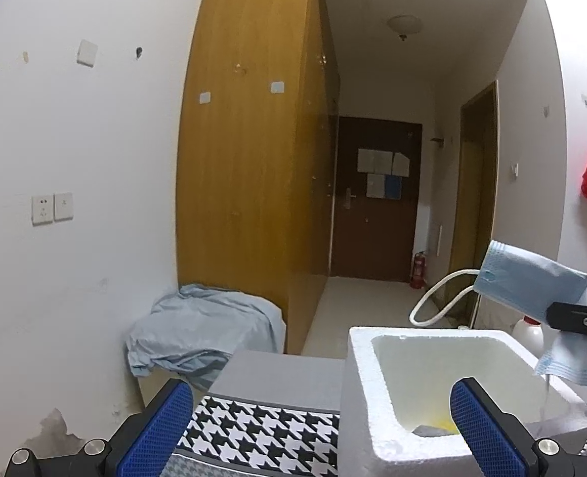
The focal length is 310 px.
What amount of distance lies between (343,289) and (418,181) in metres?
1.64

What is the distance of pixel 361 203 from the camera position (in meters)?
3.79

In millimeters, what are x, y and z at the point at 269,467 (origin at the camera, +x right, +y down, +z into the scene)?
(-32, 248, 274)

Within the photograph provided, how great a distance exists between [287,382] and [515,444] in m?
0.44

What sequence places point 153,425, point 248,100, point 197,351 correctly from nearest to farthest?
point 153,425, point 197,351, point 248,100

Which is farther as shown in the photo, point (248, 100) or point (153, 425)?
point (248, 100)

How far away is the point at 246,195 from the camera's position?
1416mm

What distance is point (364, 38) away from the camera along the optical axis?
8.032 ft

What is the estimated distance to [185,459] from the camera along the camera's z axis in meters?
0.27

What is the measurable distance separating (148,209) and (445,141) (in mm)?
3020

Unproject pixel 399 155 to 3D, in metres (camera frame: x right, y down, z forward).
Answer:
(1.278, -1.062, 3.619)

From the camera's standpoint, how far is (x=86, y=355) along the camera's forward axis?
864 mm

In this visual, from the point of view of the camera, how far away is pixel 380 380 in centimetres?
19.5

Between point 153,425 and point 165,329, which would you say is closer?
point 153,425

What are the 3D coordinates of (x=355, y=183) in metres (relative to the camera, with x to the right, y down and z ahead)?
(0.757, -0.694, 3.770)

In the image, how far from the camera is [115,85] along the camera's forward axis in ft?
3.05

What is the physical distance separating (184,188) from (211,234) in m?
0.27

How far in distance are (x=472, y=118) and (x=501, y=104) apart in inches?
27.25

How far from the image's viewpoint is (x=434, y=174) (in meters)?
3.44

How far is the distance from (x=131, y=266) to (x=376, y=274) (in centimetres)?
320.9

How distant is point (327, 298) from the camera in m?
3.10

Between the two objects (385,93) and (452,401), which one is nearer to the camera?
(452,401)

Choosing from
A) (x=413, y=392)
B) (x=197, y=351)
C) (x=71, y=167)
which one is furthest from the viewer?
(x=197, y=351)
